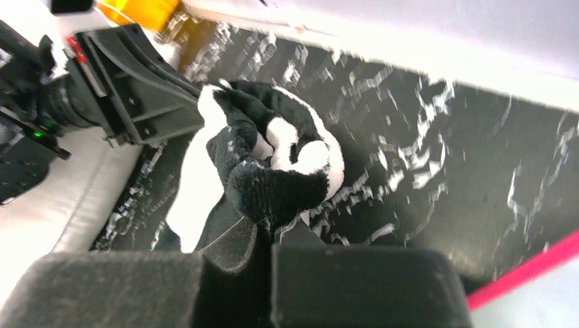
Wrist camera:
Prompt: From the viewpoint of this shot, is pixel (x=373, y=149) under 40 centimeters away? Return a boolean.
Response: True

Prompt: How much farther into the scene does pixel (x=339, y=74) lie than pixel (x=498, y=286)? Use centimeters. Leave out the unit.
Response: 15.8

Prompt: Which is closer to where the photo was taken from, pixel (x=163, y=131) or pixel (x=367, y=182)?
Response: pixel (x=367, y=182)

